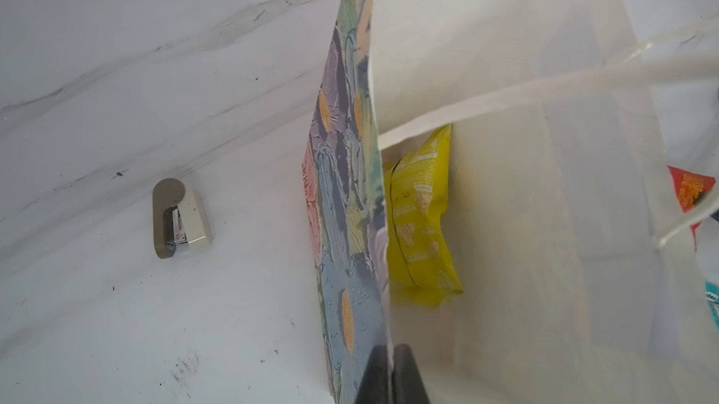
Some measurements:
The yellow pouch lies ahead of the gripper tips, along the gripper axis, by 14.9 cm.
Laterally, the small stapler lies away from the gripper tips by 19.0 cm to the left.
Only counting the approach direction, the small stapler is forward of the fingertip plane by 19.3 cm.
Measured against the claw, the yellow pouch lies right.
